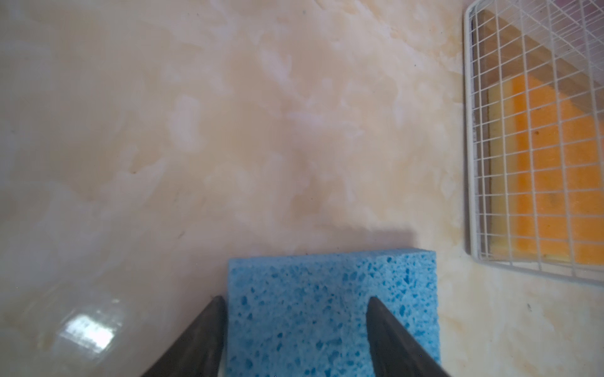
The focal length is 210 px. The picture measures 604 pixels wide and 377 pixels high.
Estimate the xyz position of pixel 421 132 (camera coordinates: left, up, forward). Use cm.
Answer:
(-9.1, 3.7, 15.2)

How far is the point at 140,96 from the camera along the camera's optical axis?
93 mm

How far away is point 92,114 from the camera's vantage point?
0.283ft

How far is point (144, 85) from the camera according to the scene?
0.307ft

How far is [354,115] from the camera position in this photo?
0.133m

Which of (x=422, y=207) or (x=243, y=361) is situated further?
(x=422, y=207)

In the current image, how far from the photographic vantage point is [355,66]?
136 mm

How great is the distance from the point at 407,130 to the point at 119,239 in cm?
17.2

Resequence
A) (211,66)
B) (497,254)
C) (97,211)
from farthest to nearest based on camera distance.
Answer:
1. (497,254)
2. (211,66)
3. (97,211)

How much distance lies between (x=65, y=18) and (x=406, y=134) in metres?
0.184

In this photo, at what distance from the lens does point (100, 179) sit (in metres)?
0.086

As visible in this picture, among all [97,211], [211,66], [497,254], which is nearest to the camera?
[97,211]

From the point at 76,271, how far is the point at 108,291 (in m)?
0.013

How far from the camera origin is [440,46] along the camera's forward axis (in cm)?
16.8

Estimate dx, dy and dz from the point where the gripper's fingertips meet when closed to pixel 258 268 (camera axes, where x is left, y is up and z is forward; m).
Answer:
(0.015, 0.019, -0.004)

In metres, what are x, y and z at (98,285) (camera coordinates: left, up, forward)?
(0.077, -0.036, 0.083)

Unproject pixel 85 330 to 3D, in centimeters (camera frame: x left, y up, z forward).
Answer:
(8.0, -5.1, 8.0)

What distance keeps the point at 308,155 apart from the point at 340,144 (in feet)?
0.076

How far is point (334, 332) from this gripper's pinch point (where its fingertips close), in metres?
0.024

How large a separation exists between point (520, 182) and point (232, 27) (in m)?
0.196

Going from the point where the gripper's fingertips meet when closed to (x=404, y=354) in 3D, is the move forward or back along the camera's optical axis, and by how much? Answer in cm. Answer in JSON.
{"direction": "back", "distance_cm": 3.1}

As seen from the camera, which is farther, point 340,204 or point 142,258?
point 340,204

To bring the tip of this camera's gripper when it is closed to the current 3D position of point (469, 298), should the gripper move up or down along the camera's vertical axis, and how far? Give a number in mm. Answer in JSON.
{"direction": "down", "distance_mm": 26}

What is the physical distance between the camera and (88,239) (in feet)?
0.272

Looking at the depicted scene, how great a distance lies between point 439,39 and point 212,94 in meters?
0.181

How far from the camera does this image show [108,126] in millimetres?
88
